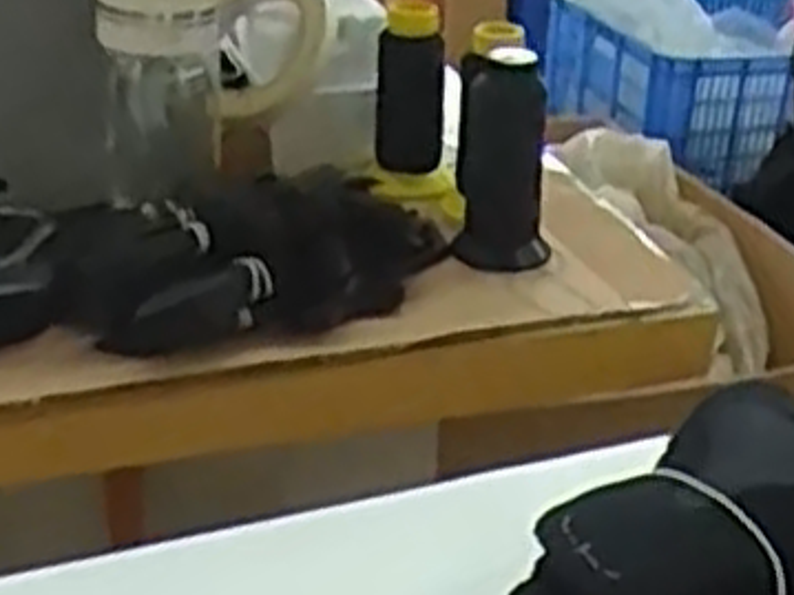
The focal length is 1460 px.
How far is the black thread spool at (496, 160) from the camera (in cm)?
88.2
